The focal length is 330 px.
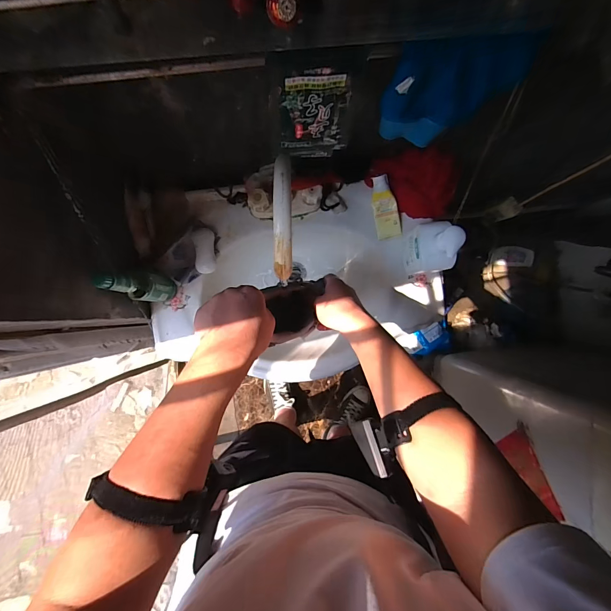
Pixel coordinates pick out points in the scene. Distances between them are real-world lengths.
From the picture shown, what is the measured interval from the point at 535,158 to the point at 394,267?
0.424m

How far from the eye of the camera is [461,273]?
1.367m

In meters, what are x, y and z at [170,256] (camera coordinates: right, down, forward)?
(-0.257, -0.093, 0.634)

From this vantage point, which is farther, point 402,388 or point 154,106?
point 154,106

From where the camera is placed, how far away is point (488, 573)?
0.248 meters

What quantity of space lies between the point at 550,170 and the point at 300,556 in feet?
2.906

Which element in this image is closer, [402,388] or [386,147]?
[402,388]

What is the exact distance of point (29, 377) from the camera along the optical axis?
144.4cm

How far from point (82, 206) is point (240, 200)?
0.281m

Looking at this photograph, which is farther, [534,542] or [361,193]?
[361,193]

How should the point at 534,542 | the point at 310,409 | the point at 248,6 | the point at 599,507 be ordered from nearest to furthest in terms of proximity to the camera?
the point at 248,6 → the point at 534,542 → the point at 599,507 → the point at 310,409

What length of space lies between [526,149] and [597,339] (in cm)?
60.8

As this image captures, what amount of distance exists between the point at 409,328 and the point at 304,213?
313mm

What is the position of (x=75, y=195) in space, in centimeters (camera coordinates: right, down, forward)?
(-29.9, -14.3, 43.3)

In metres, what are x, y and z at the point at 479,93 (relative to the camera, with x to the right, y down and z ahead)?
(0.169, -0.207, 0.325)

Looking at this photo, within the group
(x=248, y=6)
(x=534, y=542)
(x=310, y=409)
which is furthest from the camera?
(x=310, y=409)

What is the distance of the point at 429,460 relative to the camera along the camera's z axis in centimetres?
34.4

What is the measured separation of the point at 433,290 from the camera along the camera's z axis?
66.5 centimetres

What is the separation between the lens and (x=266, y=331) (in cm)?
41.4

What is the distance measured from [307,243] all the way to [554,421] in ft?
2.100

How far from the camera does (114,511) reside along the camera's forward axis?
285 mm

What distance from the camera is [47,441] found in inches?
56.91

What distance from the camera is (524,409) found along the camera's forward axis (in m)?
0.784
